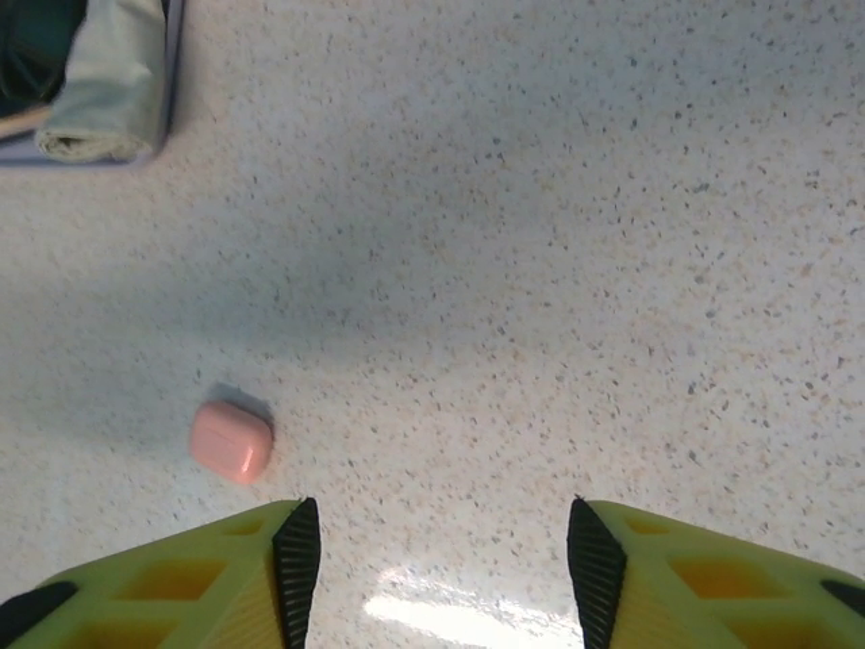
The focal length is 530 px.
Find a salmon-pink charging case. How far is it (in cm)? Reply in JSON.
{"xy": [230, 440], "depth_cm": 33.4}
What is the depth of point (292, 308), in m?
0.344
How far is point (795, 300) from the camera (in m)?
0.237
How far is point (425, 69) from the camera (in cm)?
31.3
